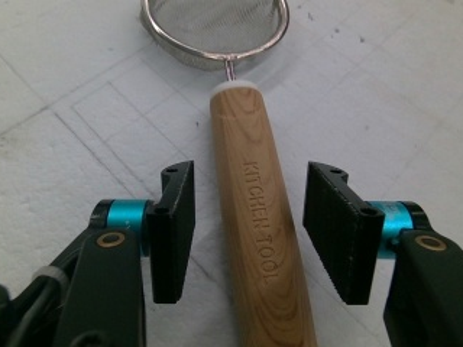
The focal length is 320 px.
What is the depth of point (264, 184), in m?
0.106
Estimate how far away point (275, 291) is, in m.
0.093
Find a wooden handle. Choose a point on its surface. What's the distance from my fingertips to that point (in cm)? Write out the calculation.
Where the fingertips would meet: pixel (248, 194), depth: about 11.4 cm
Wooden handle: pixel (271, 294), depth: about 9.3 cm
Ahead = object depth - fingertip depth = 9.3 - 11.4 = -2.1 cm
Right of the fingertips: about 0.5 cm
Down from the fingertips: about 2.8 cm
Distance = sqrt(ahead^2 + right^2 + down^2) = sqrt((-2.1)^2 + 0.5^2 + 2.8^2) = 3.5 cm
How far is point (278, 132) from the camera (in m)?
0.137
